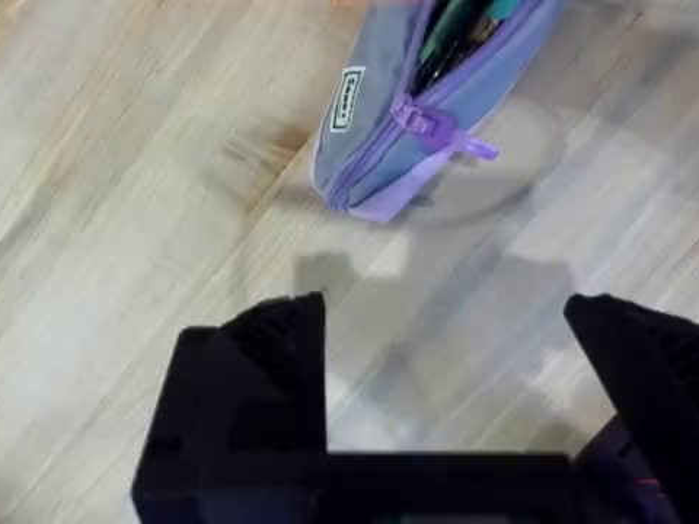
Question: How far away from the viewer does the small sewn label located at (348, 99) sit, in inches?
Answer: Looks like 12.5 inches.

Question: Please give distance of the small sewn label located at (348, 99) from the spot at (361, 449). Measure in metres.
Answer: Roughly 0.246 metres in a straight line.

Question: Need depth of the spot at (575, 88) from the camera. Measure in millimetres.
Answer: I'd estimate 365 millimetres.

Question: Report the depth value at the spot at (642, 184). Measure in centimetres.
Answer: Around 36.6 centimetres.

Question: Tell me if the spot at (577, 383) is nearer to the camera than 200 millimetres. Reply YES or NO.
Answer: NO

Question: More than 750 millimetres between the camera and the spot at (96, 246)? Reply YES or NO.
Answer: NO

